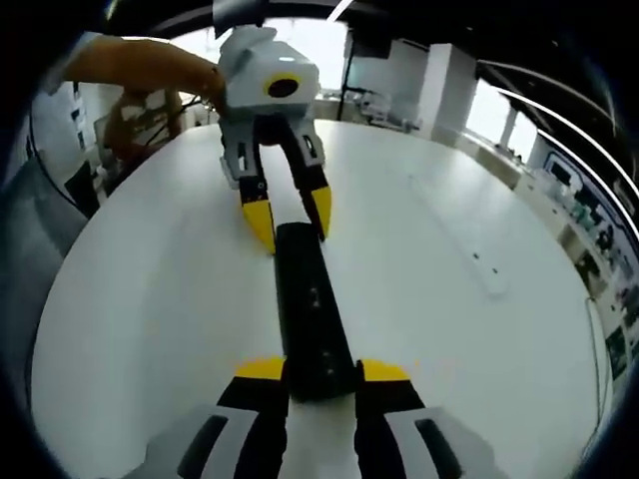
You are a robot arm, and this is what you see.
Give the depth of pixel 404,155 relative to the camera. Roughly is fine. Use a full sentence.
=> The picture puts pixel 404,155 at a depth of 47cm.
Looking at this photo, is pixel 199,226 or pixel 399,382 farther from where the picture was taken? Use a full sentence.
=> Of pixel 199,226 and pixel 399,382, the one farther from the camera is pixel 199,226.
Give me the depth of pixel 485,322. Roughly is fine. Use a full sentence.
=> The picture puts pixel 485,322 at a depth of 16cm.
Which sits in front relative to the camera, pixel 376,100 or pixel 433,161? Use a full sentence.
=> Between pixel 376,100 and pixel 433,161, the one more in the foreground is pixel 433,161.
